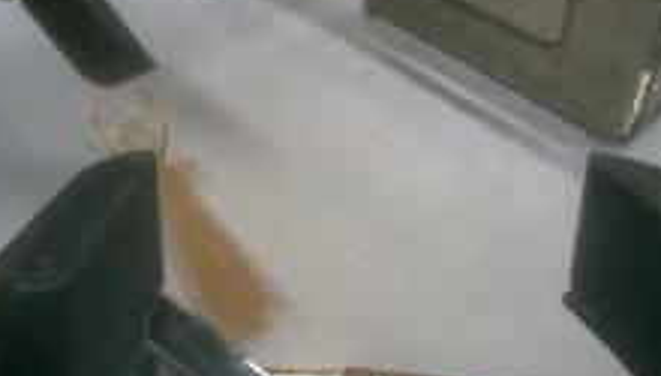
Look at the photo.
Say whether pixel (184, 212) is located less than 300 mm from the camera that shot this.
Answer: Yes.
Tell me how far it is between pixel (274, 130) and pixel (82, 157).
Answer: 82 mm.
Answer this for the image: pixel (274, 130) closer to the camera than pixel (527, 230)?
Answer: No.
